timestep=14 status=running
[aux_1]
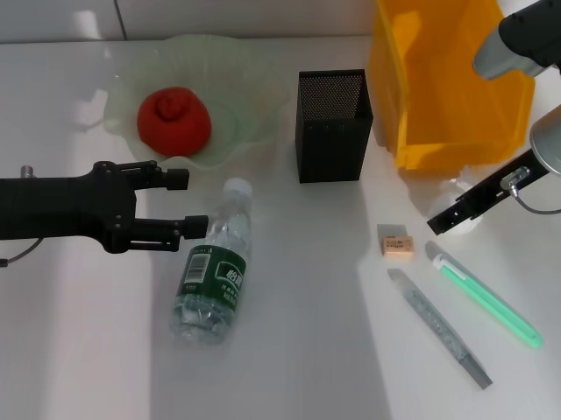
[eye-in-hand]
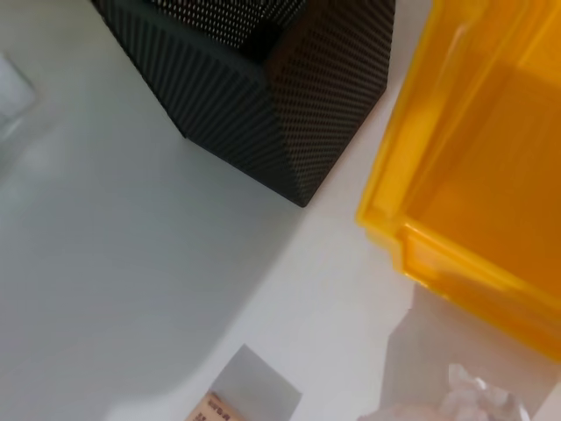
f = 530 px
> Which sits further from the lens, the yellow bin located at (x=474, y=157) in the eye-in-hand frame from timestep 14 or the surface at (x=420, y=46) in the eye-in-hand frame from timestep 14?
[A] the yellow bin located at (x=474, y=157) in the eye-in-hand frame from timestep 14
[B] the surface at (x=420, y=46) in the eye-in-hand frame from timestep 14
[A]
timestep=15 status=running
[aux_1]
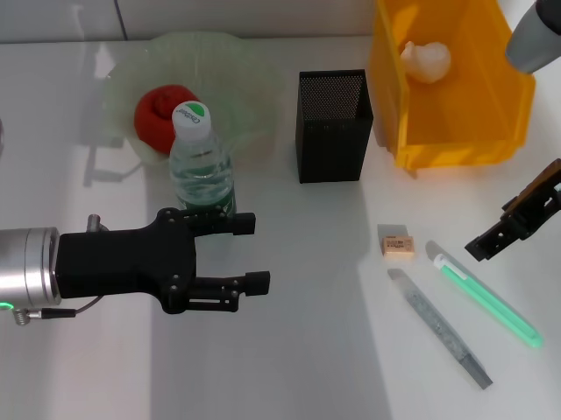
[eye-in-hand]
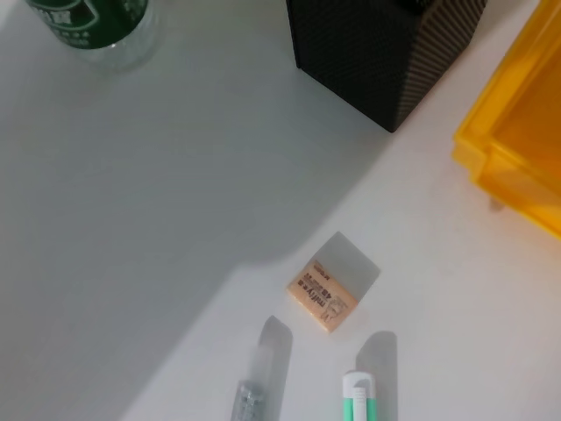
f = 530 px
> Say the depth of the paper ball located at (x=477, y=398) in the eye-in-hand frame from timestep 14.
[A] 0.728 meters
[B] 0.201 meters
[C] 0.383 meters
[B]
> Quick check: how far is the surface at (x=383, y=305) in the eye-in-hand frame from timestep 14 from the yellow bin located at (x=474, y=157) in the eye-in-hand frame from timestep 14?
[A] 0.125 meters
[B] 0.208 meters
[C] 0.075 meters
[C]
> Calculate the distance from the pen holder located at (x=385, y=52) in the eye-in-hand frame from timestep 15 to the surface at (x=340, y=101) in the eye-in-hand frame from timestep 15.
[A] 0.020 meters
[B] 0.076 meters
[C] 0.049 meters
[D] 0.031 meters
[B]
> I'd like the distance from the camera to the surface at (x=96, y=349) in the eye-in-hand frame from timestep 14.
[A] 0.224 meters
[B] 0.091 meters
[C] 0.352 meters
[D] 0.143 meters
[A]
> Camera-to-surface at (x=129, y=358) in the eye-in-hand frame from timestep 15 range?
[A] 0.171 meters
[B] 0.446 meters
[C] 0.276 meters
[C]
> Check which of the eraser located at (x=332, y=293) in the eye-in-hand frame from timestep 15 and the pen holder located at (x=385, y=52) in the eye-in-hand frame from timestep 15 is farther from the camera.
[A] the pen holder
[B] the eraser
[B]
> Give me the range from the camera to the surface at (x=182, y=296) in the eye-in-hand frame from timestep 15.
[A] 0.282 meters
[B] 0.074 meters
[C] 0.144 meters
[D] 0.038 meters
[A]
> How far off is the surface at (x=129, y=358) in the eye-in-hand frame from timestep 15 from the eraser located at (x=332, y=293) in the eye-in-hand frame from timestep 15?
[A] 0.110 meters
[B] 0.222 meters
[A]
